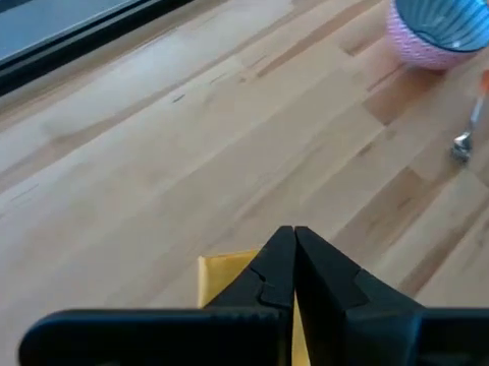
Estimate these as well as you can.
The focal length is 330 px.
- how far sideways is the orange-handled fork near <474, 117> from the tool tip
Use inches. Return JSON. Use signs: + is right.
- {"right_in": 9.1}
- I need the approach-axis distance from the fingertips to the orange-handled fork near <474, 117>. Use inches. Return JSON.
- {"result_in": 11.6}
